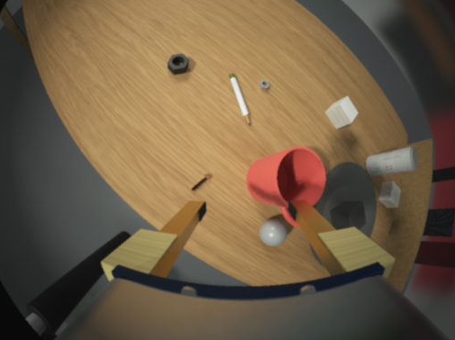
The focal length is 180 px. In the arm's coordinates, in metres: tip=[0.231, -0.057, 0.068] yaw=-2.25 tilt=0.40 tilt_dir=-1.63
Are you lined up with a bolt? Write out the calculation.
Bolt: at (202, 181)
Going straight down, the gripper lands at: (220, 196)
Error right in the picture ≈ -0.028 m
Error up in the picture ≈ 0.021 m
Picture right, in the arm's axes = (cos(yaw), sin(yaw)) = (cos(-2.25), sin(-2.25)) = (-0.628, -0.778)
Picture up, in the arm's axes = (-sin(yaw), cos(yaw)) = (0.778, -0.628)
Move = error right · picture right + error up · picture up = -0.028 · (-0.628, -0.778) + 0.021 · (0.778, -0.628) = (0.034, 0.009) m
Goal = tip + move = (0.231, -0.057) + (0.034, 0.009) = (0.265, -0.048) m
Distance to move = √(0.034² + 0.009²) = 0.035 m
Lined up (within 0.02 m)? 0.035 ≥ 0.02, so no
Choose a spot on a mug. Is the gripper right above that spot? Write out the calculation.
Mug: at (291, 179)
Going straight down, the gripper lands at: (220, 196)
Error right in the picture ≈ 0.111 m
Error up in the picture ≈ 0.024 m
Picture right, in the arm's axes = (cos(yaw), sin(yaw)) = (cos(-2.25), sin(-2.25)) = (-0.628, -0.778)
Picture up, in the arm's axes = (-sin(yaw), cos(yaw)) = (0.778, -0.628)
Move = error right · picture right + error up · picture up = 0.111 · (-0.628, -0.778) + 0.024 · (0.778, -0.628) = (-0.051, -0.101) m
Goal = tip + move = (0.231, -0.057) + (-0.051, -0.101) = (0.180, -0.158) m
Distance to move = √((-0.051)² + (-0.101)²) = 0.113 m
Lined up (within 0.02 m)? 0.113 ≥ 0.02, so no
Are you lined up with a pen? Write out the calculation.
Pen: at (240, 97)
Going straight down, the gripper lands at: (220, 196)
Error right in the picture ≈ 0.026 m
Error up in the picture ≈ 0.157 m
Picture right, in the arm's axes = (cos(yaw), sin(yaw)) = (cos(-2.25), sin(-2.25)) = (-0.628, -0.778)
Picture up, in the arm's axes = (-sin(yaw), cos(yaw)) = (0.778, -0.628)
Move = error right · picture right + error up · picture up = 0.026 · (-0.628, -0.778) + 0.157 · (0.778, -0.628) = (0.106, -0.119) m
Goal = tip + move = (0.231, -0.057) + (0.106, -0.119) = (0.337, -0.176) m
Distance to move = √(0.106² + (-0.119)²) = 0.159 m
Lined up (within 0.02 m)? 0.159 ≥ 0.02, so no
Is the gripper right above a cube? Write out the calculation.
Cube: at (348, 215)
Going straight down, the gripper lands at: (220, 196)
Error right in the picture ≈ 0.211 m
Error up in the picture ≈ -0.046 m
Picture right, in the arm's axes = (cos(yaw), sin(yaw)) = (cos(-2.25), sin(-2.25)) = (-0.628, -0.778)
Picture up, in the arm's axes = (-sin(yaw), cos(yaw)) = (0.778, -0.628)
Move = error right · picture right + error up · picture up = 0.211 · (-0.628, -0.778) + (-0.046) · (0.778, -0.628) = (-0.168, -0.135) m
Goal = tip + move = (0.231, -0.057) + (-0.168, -0.135) = (0.063, -0.192) m
Distance to move = √((-0.168)² + (-0.135)²) = 0.216 m
Lined up (within 0.02 m)? 0.216 ≥ 0.02, so no
